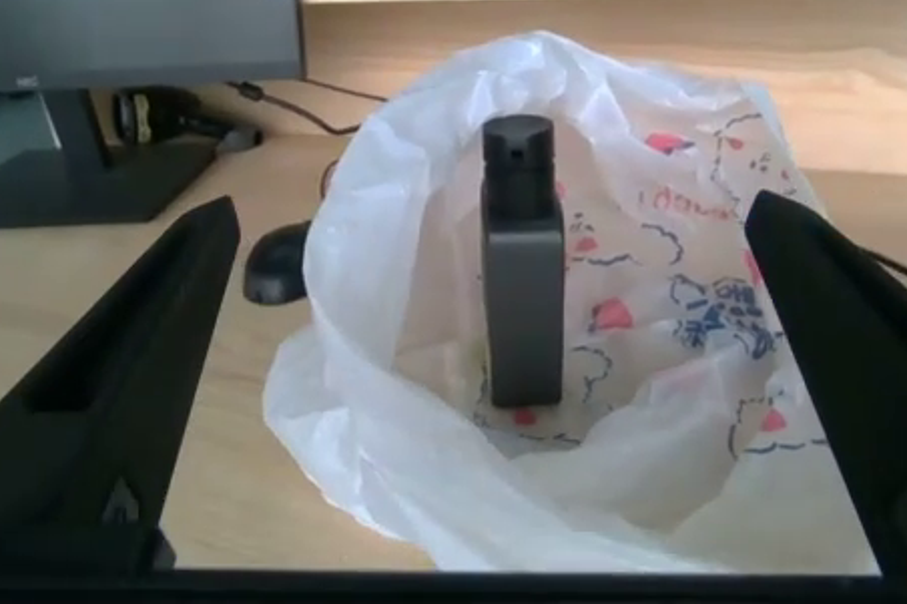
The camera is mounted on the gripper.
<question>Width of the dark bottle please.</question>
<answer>approx. 0.035 meters</answer>
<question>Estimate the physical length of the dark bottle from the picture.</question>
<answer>approx. 0.138 meters</answer>
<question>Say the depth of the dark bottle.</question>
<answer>approx. 0.288 meters</answer>
